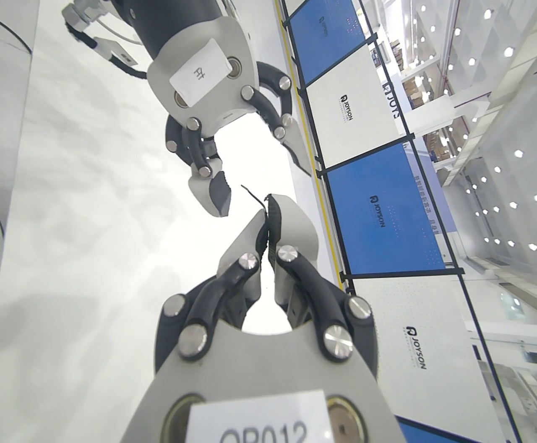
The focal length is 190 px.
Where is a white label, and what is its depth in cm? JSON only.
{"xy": [207, 66], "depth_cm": 12.0}
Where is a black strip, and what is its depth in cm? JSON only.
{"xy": [371, 39], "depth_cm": 221.8}
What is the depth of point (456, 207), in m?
6.287
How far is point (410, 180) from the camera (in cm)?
196.9
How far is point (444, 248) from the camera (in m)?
1.781
